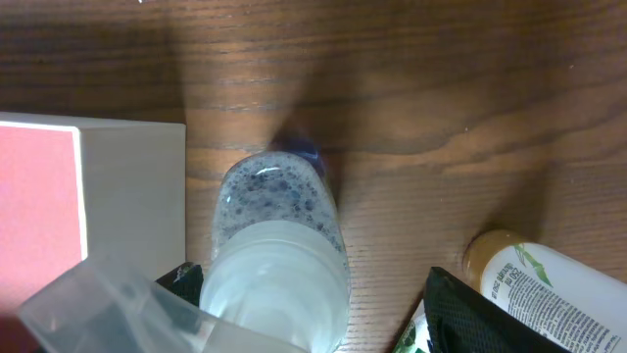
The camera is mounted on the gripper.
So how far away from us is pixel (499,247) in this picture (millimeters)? 185mm
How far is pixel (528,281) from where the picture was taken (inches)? 6.0in
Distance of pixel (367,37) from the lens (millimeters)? 189mm
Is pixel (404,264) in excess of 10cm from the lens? yes
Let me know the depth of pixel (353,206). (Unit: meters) 0.207m
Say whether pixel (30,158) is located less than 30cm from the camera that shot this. yes
